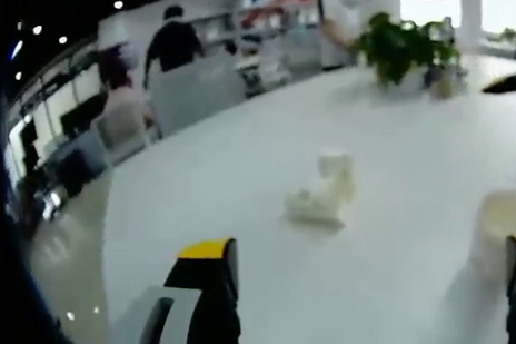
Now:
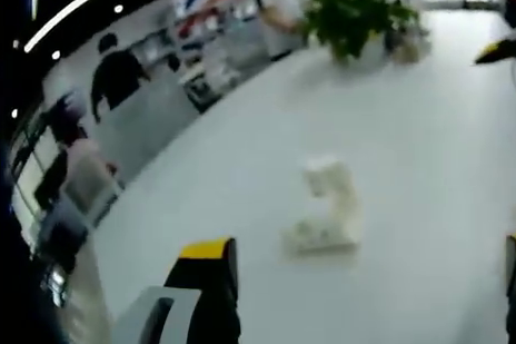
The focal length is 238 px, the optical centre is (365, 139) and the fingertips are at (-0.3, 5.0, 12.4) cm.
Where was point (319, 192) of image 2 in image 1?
[325, 174]
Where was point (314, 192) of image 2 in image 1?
[321, 173]
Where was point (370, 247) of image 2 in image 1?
[356, 230]
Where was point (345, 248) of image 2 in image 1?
[334, 225]
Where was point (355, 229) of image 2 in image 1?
[345, 211]
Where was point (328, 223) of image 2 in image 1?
[325, 196]
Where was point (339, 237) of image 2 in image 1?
[331, 212]
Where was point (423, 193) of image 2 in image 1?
[413, 199]
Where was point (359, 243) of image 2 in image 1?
[346, 224]
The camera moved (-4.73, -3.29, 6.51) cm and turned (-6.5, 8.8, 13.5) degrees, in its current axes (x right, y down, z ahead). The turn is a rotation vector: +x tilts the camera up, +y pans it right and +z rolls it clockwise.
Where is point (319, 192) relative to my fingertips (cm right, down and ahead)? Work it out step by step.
Same point in image 1: (325, 174)
Lens distortion: small
With the camera's turn undone = (325, 174) rotated by (6.5, -8.8, -13.5) degrees = (294, 161)
Disparity in y = 161 − 192 = -31 px
Pixels from centre = 161 − 139 = 22 px
Depth = (focal length × move down − pixels from centre × move ahead) / disparity = (238 × (-3.29) − 22 × 6.51) / (-31) = (-783.02 − 143.22) / (-31) = -926.24 / (-31) = 29.9 cm
Right of the camera ≈ -6.0 cm
Down from the camera ≈ 6.8 cm
From the fingertips = (right, down, depth) − fingertips = (-6.0, 6.8, 29.9) − (-0.3, 5.0, 12.4) = (-5.7, 1.8, 17.5) cm
Would the fingertips close on that exact spot? no
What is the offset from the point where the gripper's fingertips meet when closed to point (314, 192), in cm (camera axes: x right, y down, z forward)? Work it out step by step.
Same point in image 1: (321, 173)
Lens distortion: small
With the camera's turn undone = (321, 173) rotated by (6.5, -8.8, -13.5) degrees = (289, 161)
Disparity in y = 161 − 192 = -31 px
Pixels from centre = 161 − 139 = 22 px
Depth = (focal length × move down − pixels from centre × move ahead) / disparity = (238 × (-3.29) − 22 × 6.51) / (-31) = (-783.02 − 143.22) / (-31) = -926.24 / (-31) = 29.9 cm
Right of the camera ≈ -6.7 cm
Down from the camera ≈ 6.8 cm
From the fingertips = (right, down, depth) − fingertips = (-6.7, 6.8, 29.9) − (-0.3, 5.0, 12.4) = (-6.4, 1.8, 17.5) cm
Would the fingertips close on that exact spot? no
